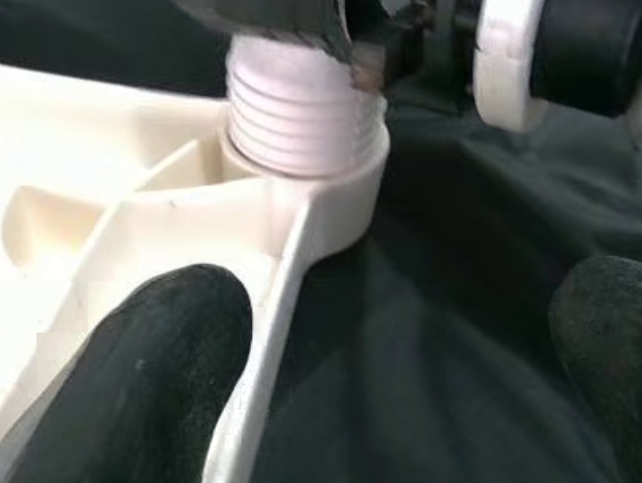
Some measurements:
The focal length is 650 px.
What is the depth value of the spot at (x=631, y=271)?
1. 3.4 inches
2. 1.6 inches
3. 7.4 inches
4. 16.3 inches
1
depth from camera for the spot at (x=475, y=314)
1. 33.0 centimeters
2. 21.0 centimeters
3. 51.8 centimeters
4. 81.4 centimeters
2
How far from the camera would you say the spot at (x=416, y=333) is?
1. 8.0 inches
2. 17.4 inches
1
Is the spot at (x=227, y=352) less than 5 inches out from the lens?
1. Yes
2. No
1
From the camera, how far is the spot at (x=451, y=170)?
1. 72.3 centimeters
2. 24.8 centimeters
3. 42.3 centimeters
2
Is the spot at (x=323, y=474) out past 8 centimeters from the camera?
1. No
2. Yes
2
